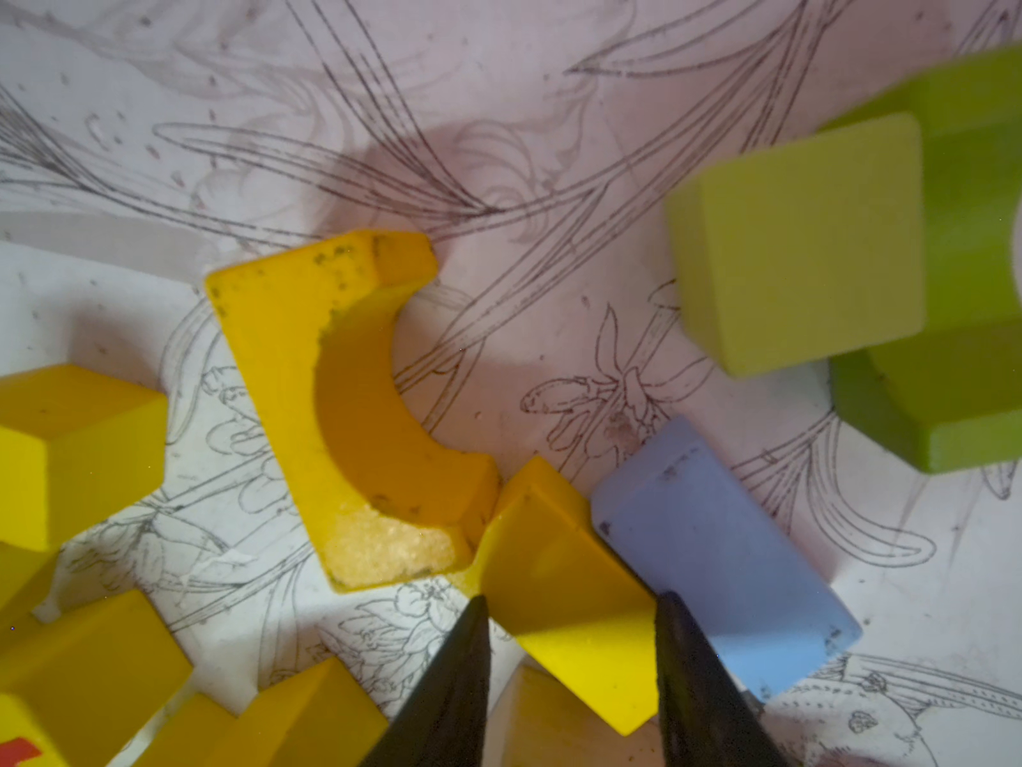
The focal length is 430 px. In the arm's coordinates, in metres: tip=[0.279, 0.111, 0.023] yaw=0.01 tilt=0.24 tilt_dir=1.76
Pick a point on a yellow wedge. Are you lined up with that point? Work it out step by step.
Yellow wedge: at (552, 571)
Where the gripper would land: (574, 618)
Error right in the picture ≈ -0.005 m
Error up in the picture ≈ 0.011 m
Picture right, in the arm's axes = (cos(yaw), sin(yaw)) = (cos(0.01), sin(0.01)) = (1.000, 0.010)
Picture up, in the arm's axes = (-sin(yaw), cos(yaw)) = (-0.010, 1.000)
Move = error right · picture right + error up · picture up = -0.005 · (1.000, 0.010) + 0.011 · (-0.010, 1.000) = (-0.005, 0.011) m
Goal = tip + move = (0.279, 0.111) + (-0.005, 0.011) = (0.274, 0.122) m
Distance to move = √((-0.005)² + 0.011²) = 0.012 m
Lined up (within 0.02 m)? 0.012 < 0.02, so yes
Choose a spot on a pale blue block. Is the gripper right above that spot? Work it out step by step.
Pale blue block: at (718, 551)
Where the gripper would land: (574, 618)
Error right in the picture ≈ 0.030 m
Error up in the picture ≈ 0.016 m
Picture right, in the arm's axes = (cos(yaw), sin(yaw)) = (cos(0.01), sin(0.01)) = (1.000, 0.010)
Picture up, in the arm's axes = (-sin(yaw), cos(yaw)) = (-0.010, 1.000)
Move = error right · picture right + error up · picture up = 0.030 · (1.000, 0.010) + 0.016 · (-0.010, 1.000) = (0.030, 0.016) m
Goal = tip + move = (0.279, 0.111) + (0.030, 0.016) = (0.309, 0.127) m
Distance to move = √(0.030² + 0.016²) = 0.034 m
Lined up (within 0.02 m)? 0.034 ≥ 0.02, so no
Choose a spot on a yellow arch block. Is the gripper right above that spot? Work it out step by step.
Yellow arch block: at (361, 411)
Where the gripper would land: (574, 618)
Error right in the picture ≈ -0.043 m
Error up in the picture ≈ 0.045 m
Picture right, in the arm's axes = (cos(yaw), sin(yaw)) = (cos(0.01), sin(0.01)) = (1.000, 0.010)
Picture up, in the arm's axes = (-sin(yaw), cos(yaw)) = (-0.010, 1.000)
Move = error right · picture right + error up · picture up = -0.043 · (1.000, 0.010) + 0.045 · (-0.010, 1.000) = (-0.043, 0.045) m
Goal = tip + move = (0.279, 0.111) + (-0.043, 0.045) = (0.236, 0.156) m
Distance to move = √((-0.043)² + 0.045²) = 0.062 m
Lined up (within 0.02 m)? 0.062 ≥ 0.02, so no
